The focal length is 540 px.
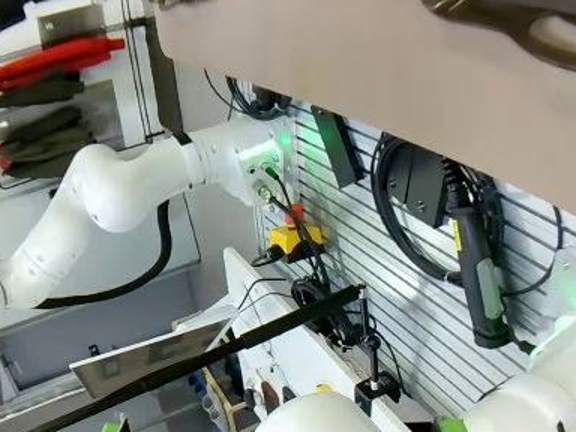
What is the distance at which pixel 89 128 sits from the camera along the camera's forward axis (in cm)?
427.4

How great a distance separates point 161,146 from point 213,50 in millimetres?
231

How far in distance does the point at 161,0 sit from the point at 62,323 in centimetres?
464.3

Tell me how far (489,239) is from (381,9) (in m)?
0.306

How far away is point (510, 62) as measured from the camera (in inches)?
14.60

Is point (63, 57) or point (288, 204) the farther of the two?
point (63, 57)

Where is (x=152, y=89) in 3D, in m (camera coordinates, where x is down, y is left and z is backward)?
(-1.056, 1.099, -4.294)

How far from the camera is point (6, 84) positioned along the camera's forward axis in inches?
144.24

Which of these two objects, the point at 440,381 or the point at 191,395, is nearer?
the point at 440,381

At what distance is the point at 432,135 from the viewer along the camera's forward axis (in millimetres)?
478

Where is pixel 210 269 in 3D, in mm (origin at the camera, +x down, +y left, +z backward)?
(478, 703, -4894)

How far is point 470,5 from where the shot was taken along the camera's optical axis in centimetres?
37.1

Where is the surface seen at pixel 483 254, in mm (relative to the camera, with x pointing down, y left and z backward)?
(41, -231, -614)

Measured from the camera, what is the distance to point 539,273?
58.2 cm

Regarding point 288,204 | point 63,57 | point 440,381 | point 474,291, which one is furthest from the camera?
point 63,57

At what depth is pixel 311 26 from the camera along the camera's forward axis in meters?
0.597

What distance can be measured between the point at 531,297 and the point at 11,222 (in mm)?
4620

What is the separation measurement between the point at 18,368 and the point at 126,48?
332.1cm

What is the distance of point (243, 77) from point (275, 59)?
114 mm

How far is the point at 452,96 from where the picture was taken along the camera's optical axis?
0.439 metres

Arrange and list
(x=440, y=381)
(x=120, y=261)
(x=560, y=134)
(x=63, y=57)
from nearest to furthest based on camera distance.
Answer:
(x=560, y=134) → (x=440, y=381) → (x=63, y=57) → (x=120, y=261)

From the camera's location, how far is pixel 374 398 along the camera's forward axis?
3.187 feet

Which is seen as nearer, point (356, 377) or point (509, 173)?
point (509, 173)
